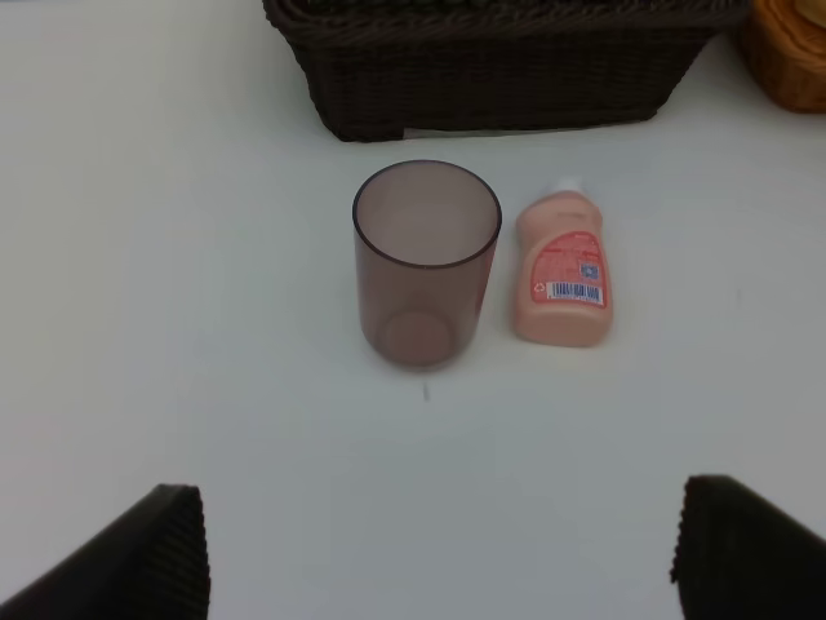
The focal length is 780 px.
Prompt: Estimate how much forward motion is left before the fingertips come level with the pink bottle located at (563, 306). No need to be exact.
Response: Close to 28 centimeters.

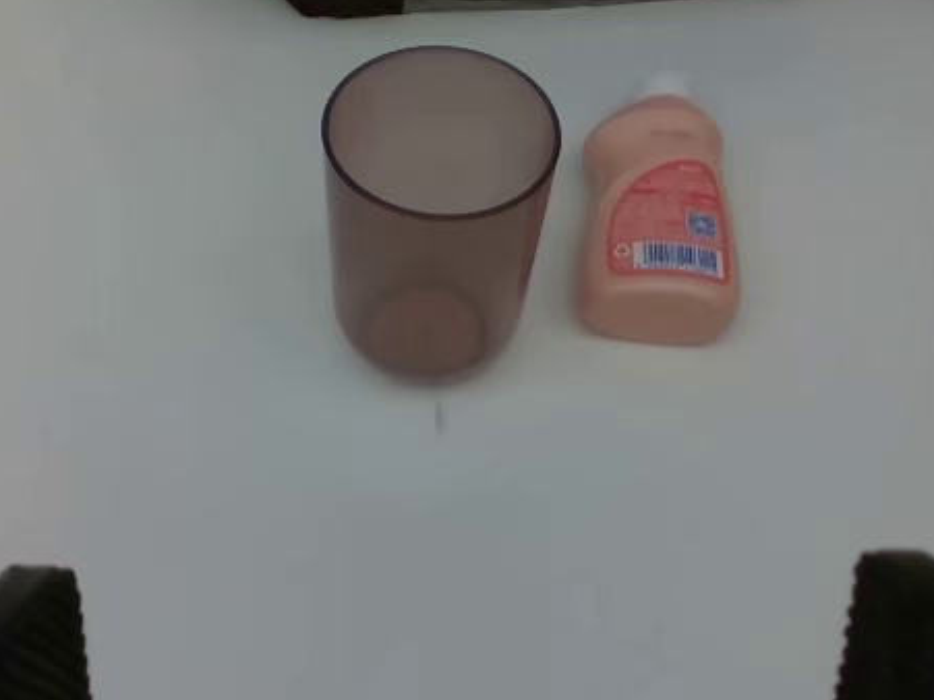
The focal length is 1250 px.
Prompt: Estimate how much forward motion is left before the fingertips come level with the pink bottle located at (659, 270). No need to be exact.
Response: Close to 28 centimeters.

